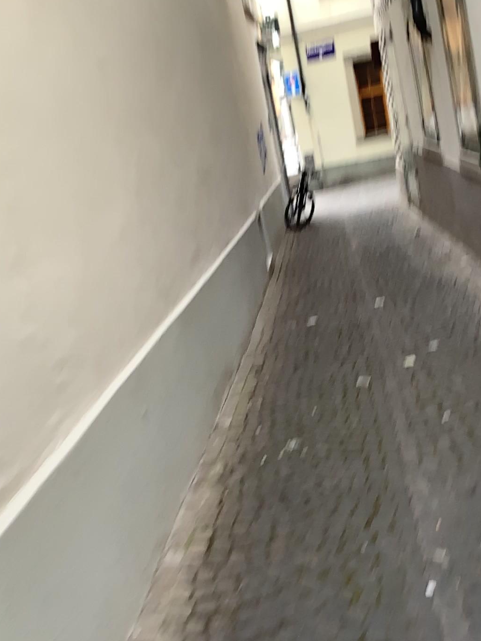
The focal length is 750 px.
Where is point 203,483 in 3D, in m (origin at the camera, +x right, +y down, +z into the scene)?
(-0.17, 0.75, 3.45)

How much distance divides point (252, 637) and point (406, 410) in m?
1.84

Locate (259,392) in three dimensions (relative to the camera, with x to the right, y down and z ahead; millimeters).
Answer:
(118, 440, 4580)

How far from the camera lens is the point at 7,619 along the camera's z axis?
1765 mm

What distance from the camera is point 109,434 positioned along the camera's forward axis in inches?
103

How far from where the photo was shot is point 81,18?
10.0ft

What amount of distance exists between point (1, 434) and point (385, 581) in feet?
4.49

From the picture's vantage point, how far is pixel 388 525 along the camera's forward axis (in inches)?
112

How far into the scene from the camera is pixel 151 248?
3642mm

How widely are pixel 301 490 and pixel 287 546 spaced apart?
1.45ft

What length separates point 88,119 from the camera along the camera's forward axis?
2988 millimetres

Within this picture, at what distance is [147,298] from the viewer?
345 cm

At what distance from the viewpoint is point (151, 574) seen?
275 centimetres

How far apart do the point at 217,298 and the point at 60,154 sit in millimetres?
2153

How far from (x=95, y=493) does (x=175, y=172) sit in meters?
2.45

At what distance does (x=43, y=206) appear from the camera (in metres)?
2.43

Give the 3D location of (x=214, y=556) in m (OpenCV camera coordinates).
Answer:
(-0.10, 0.89, 2.83)
